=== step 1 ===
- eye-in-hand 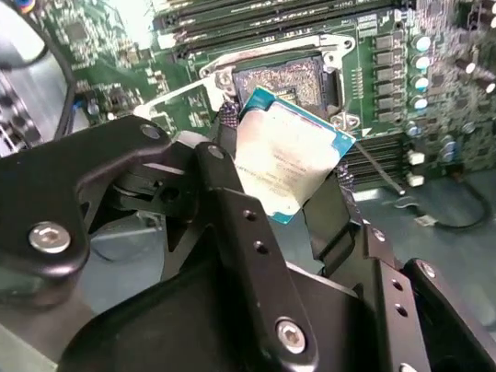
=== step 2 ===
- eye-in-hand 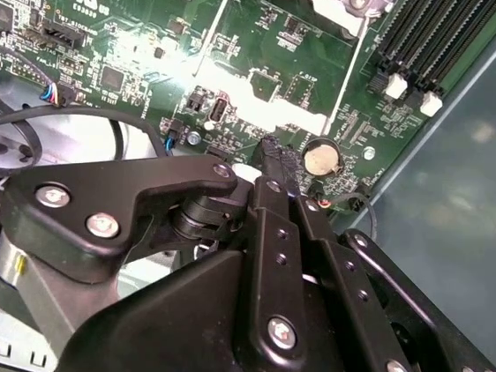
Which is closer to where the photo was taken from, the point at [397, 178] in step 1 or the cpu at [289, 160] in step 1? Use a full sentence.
Of the point at [397, 178] in step 1 and the cpu at [289, 160] in step 1, nearest the camera position is the cpu at [289, 160] in step 1.
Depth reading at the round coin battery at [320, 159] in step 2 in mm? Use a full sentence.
Seen from the camera, the round coin battery at [320, 159] in step 2 lies at a depth of 200 millimeters.
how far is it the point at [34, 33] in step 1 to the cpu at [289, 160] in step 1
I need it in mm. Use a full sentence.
A string stretched from the point at [34, 33] in step 1 to the cpu at [289, 160] in step 1 would measure 213 millimeters.
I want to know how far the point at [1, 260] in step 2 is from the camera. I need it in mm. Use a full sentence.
Measured from the camera, the point at [1, 260] in step 2 is 72 millimeters away.
